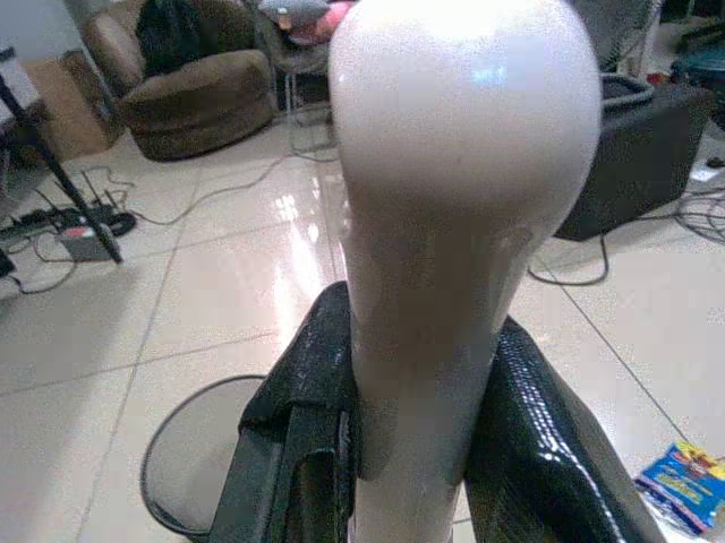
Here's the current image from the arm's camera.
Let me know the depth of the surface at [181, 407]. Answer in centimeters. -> ~63 cm
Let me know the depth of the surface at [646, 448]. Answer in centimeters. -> ~75 cm
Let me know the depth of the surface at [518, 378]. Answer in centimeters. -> ~6 cm
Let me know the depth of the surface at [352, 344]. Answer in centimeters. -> ~6 cm
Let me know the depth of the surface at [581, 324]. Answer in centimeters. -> ~96 cm
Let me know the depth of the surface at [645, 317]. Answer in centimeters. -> ~94 cm
